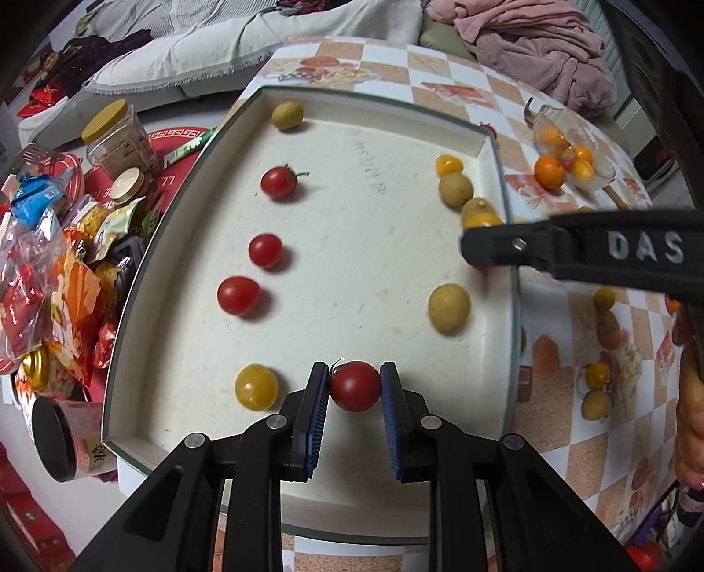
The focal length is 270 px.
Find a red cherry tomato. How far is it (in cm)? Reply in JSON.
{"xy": [355, 386], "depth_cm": 10.7}
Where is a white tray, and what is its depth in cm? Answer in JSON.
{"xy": [368, 229], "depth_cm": 17.0}
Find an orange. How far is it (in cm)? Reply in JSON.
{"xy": [548, 169], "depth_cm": 19.5}
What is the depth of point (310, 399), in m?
0.089
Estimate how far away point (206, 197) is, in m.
0.161
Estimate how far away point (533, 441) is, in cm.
13.9
